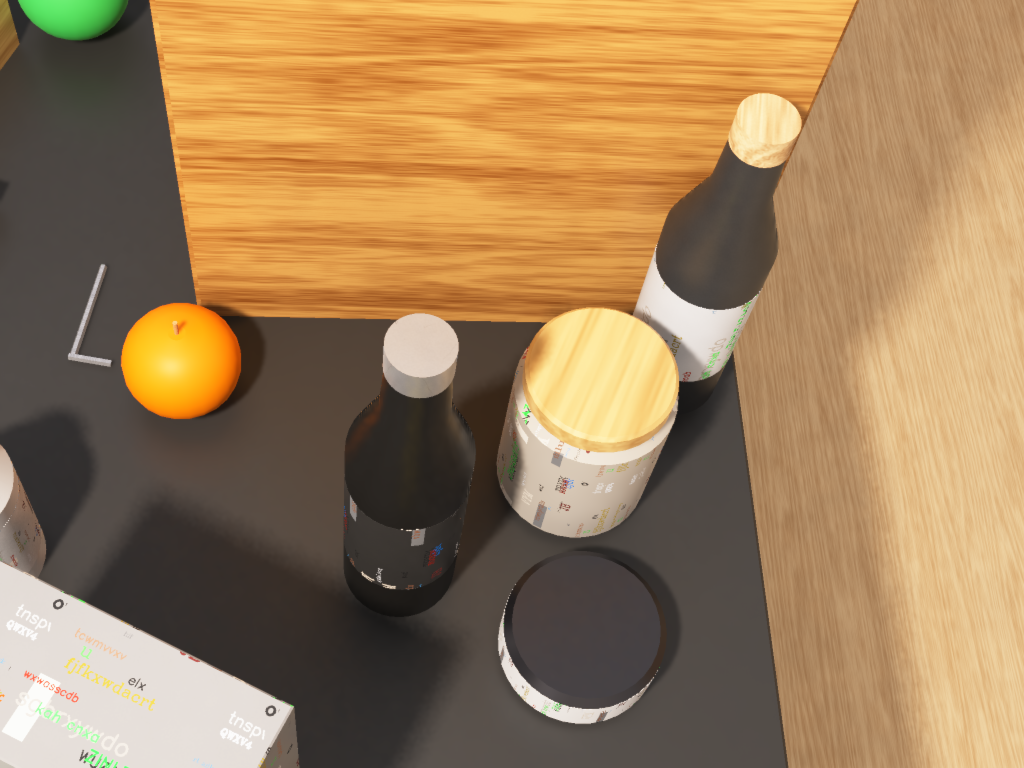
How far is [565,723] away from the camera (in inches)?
28.82

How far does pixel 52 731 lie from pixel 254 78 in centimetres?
30.9

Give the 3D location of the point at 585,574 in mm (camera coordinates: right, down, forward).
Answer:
(38, 99, 736)

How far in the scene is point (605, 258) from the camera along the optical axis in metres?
0.796

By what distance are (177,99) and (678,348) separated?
292mm

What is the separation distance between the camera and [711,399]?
838mm

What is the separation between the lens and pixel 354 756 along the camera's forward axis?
2.336ft

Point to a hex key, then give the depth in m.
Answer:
(85, 322), 0.814 m

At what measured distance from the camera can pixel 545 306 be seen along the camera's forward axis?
2.746 feet

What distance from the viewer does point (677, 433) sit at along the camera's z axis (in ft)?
2.705

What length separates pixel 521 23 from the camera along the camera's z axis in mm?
631

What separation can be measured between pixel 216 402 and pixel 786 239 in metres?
1.098

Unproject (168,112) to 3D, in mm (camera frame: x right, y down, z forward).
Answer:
(-165, -130, 677)

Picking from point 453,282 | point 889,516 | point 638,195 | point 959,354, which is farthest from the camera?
point 959,354

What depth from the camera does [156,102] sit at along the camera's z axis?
903 mm

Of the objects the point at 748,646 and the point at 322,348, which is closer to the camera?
the point at 748,646

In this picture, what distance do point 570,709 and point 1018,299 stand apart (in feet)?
3.947

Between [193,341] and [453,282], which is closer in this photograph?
[193,341]
